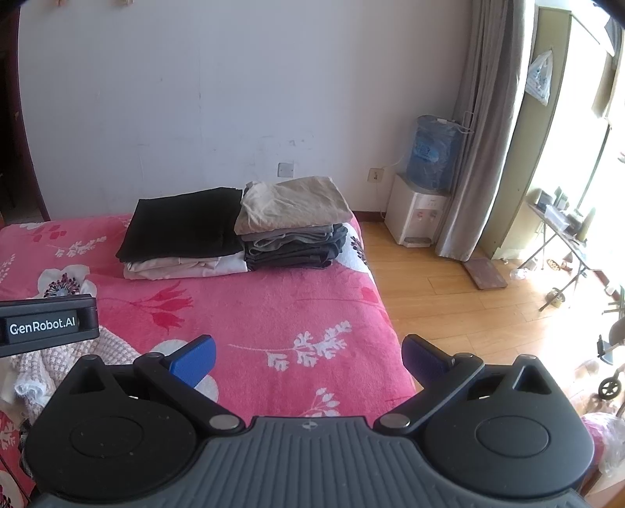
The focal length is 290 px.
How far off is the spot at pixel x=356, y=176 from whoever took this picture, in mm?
1519 millimeters
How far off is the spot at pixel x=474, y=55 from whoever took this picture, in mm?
971 millimeters
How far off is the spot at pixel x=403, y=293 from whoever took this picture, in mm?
1290 millimeters
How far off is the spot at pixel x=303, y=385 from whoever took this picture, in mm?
436 millimeters
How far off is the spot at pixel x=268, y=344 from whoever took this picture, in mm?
490 millimeters
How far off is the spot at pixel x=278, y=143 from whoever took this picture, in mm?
1342 millimeters
